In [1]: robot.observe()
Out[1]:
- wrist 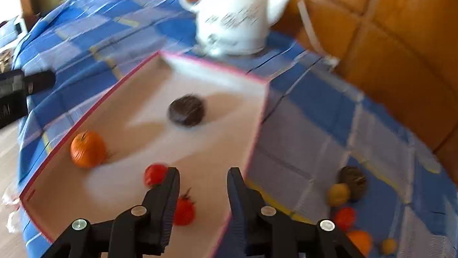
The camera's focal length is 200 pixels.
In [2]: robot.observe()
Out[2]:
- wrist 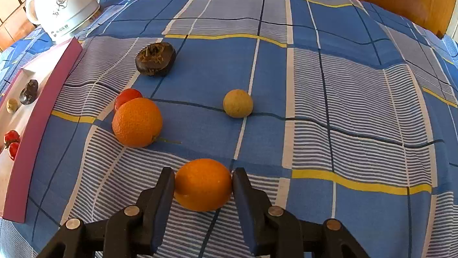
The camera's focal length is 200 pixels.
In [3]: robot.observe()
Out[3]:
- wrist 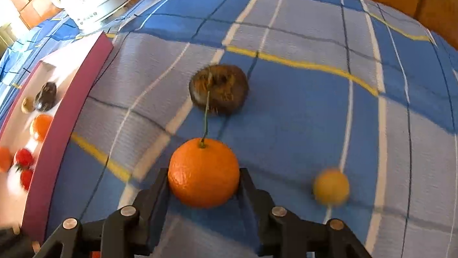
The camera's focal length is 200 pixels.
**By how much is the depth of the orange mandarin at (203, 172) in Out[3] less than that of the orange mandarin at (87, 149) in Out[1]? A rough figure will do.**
8 centimetres

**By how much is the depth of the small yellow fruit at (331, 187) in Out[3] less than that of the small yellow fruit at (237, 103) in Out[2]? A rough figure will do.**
6 centimetres

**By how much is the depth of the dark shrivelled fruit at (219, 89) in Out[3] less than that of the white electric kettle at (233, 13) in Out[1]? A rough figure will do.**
16 centimetres

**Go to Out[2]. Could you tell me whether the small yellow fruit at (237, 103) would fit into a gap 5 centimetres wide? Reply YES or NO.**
YES

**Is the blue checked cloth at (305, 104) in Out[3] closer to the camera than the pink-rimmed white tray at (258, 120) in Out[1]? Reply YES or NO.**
YES

